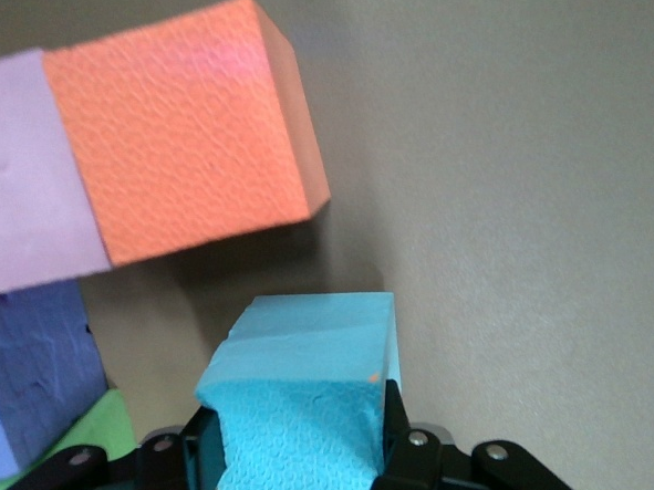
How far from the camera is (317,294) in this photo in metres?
0.176

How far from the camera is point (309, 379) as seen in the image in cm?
12.2

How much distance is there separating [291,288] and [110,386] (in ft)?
0.337

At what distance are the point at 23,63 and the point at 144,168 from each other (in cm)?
4.2

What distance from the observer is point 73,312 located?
0.623 ft

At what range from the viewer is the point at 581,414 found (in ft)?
0.616

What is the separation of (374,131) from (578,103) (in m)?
0.079

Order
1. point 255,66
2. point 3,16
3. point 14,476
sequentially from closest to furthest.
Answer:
point 255,66
point 14,476
point 3,16

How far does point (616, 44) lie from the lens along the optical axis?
0.157 metres

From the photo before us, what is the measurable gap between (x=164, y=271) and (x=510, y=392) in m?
0.163

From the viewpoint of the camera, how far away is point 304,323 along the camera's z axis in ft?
0.503

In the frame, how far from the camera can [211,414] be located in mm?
130

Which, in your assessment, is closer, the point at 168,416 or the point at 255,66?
the point at 255,66

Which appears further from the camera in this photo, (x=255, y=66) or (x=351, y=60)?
(x=351, y=60)

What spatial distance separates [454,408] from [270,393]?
106 mm

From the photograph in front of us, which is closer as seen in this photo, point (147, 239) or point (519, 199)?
point (147, 239)

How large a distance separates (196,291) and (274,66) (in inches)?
4.29

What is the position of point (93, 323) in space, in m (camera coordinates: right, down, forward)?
(-0.108, 0.037, 0.200)

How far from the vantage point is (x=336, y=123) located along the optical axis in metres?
0.171

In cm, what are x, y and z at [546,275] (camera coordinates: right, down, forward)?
(9.2, 1.3, 17.7)

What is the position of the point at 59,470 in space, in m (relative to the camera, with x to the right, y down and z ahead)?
(-0.064, 0.054, 0.102)

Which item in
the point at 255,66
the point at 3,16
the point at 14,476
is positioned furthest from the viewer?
the point at 3,16

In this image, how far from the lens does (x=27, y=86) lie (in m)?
0.119
